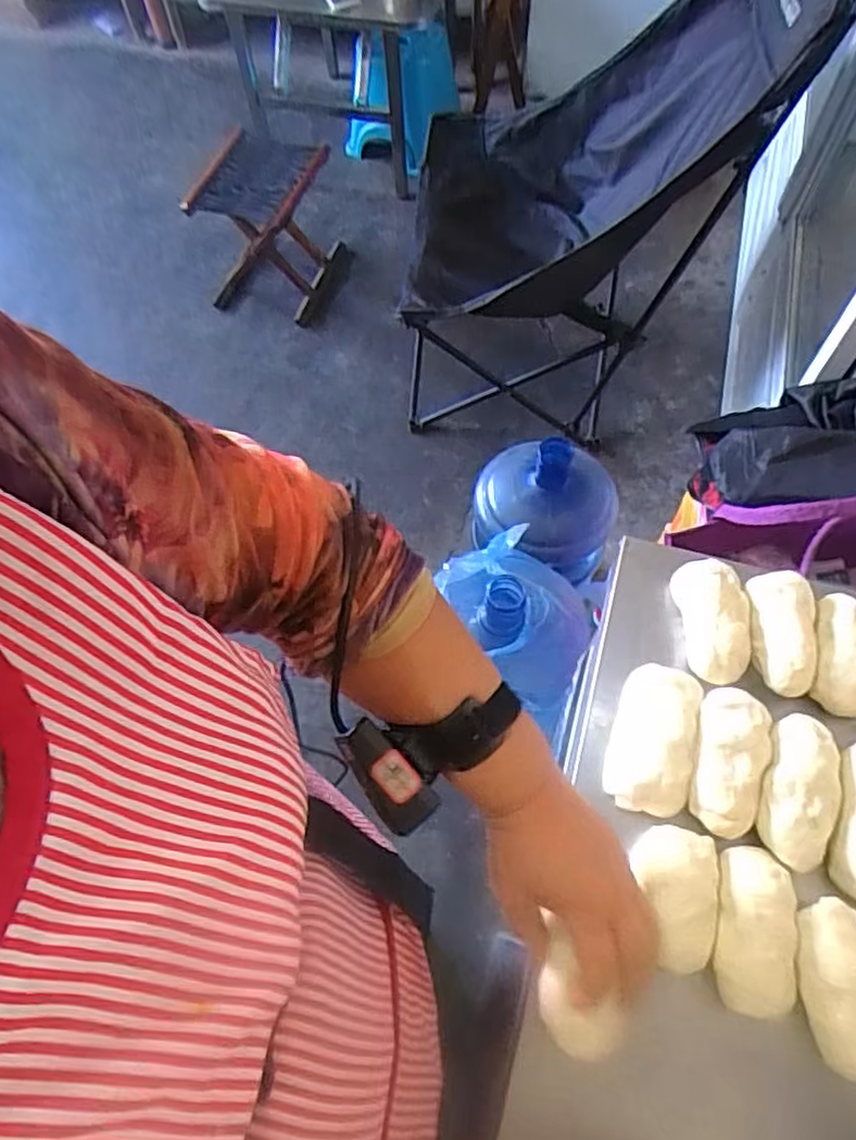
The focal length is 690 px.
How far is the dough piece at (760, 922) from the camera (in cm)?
43.2
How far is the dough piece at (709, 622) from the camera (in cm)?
53.8
